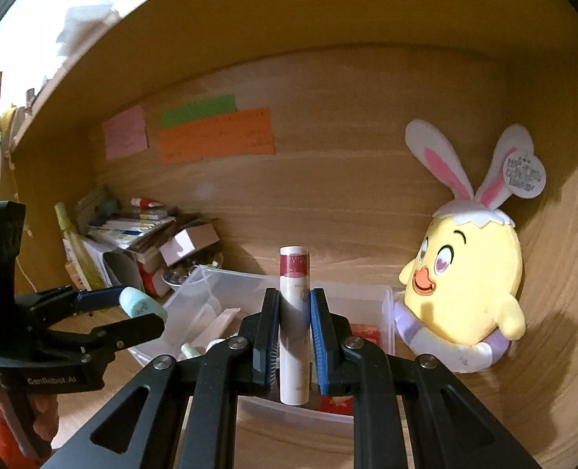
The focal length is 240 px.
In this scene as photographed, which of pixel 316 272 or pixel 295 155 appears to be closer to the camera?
pixel 295 155

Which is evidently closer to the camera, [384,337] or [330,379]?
[330,379]

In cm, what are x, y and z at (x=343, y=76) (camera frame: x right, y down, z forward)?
(6.4, -18.8, 23.9)

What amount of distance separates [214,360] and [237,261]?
355 millimetres

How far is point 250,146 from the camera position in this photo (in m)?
0.317

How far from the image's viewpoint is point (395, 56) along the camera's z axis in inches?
8.11

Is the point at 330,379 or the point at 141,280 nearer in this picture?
the point at 330,379

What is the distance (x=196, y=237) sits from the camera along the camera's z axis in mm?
348

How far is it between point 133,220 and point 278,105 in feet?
0.992

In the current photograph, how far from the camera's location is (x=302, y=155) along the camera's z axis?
0.997 feet

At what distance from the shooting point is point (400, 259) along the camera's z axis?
33.1 cm

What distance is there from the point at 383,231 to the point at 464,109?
0.661 ft

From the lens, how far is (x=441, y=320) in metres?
0.183

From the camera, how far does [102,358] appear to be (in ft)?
0.305

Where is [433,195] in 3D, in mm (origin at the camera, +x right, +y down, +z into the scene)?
(188, -51, 274)

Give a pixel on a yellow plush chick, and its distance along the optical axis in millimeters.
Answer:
(469,286), 168 millimeters

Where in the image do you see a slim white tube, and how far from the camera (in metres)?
(294, 322), 0.110 metres

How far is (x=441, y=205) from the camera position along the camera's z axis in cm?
27.5

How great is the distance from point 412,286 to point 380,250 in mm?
102
